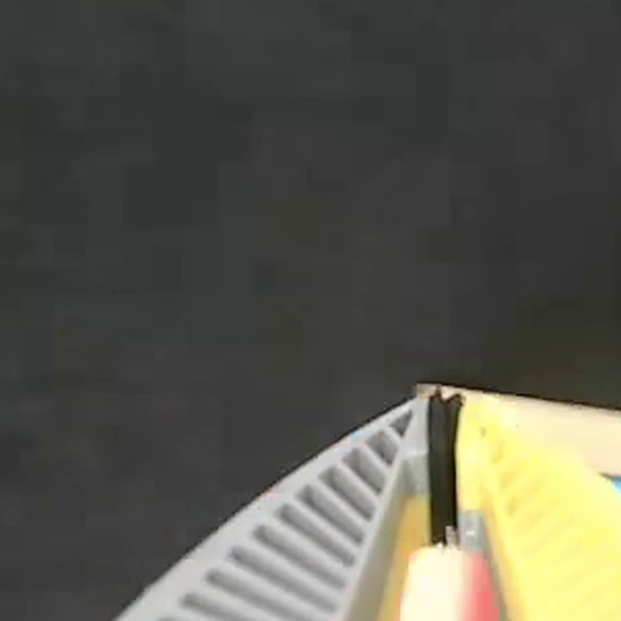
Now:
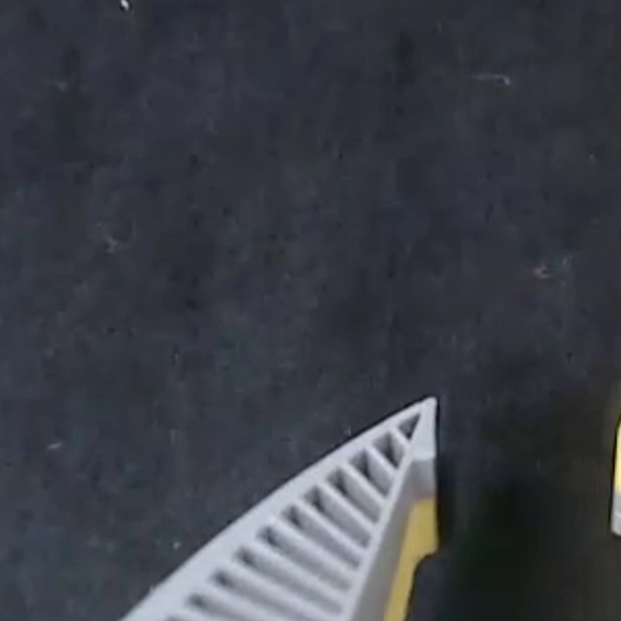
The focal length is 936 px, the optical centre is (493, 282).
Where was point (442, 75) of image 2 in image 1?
out of view
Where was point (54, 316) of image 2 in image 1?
out of view
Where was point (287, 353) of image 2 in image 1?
out of view
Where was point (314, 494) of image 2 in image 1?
on the gripper
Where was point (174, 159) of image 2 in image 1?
out of view
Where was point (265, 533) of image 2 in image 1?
on the gripper
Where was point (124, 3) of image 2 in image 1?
out of view
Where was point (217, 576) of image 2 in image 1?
on the gripper
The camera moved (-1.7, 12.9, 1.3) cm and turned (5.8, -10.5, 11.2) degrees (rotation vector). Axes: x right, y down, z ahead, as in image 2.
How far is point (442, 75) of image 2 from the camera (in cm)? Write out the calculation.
In image 1: out of view, so can't triangulate
Depth by eye: about 14.4 cm
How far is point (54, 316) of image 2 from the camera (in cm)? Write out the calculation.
In image 1: out of view, so can't triangulate
Depth by eye: about 14.2 cm
